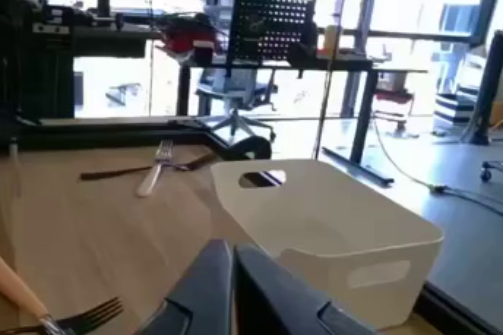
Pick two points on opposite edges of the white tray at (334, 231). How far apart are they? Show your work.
True size ≈ 22.5 cm
Edge pixels: (213, 165), (422, 286)
Apparent size = √((422 - 213)² + (286 - 165)²) = 241 px
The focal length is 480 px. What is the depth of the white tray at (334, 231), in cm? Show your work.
Distance = focal length × true size / apparent size = 480 × 22.5 / 241 = 44.8 cm
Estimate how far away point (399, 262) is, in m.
0.361
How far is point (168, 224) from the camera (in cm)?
53.1
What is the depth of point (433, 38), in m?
4.839
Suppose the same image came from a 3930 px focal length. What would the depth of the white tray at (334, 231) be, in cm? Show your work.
Distance = focal length × true size / apparent size = 3930 × 22.5 / 241 = 366.9 cm
